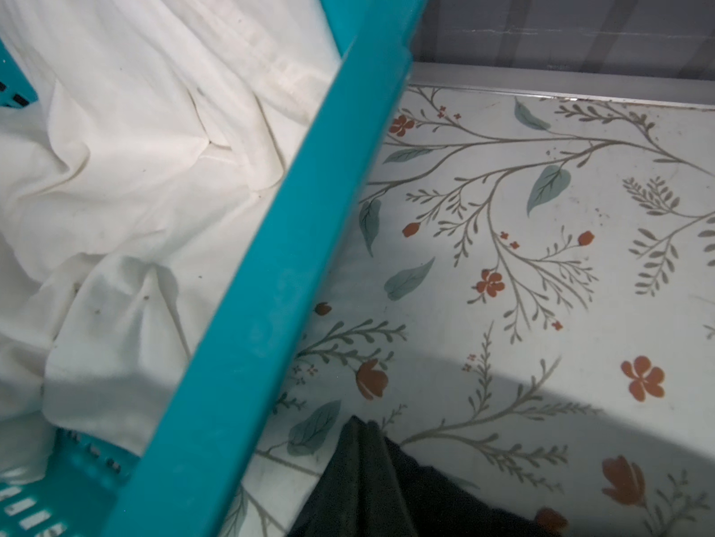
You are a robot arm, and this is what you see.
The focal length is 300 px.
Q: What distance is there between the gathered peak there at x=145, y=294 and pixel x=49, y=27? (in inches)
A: ~5.9 inches.
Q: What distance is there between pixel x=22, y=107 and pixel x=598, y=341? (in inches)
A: ~15.0 inches.
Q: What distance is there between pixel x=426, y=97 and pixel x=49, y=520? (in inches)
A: ~10.9 inches.
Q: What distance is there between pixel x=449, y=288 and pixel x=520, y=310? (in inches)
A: ~1.3 inches.
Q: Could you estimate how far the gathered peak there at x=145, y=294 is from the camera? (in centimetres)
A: ~15.2 centimetres.
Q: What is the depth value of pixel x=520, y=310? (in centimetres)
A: ~14.5 centimetres.
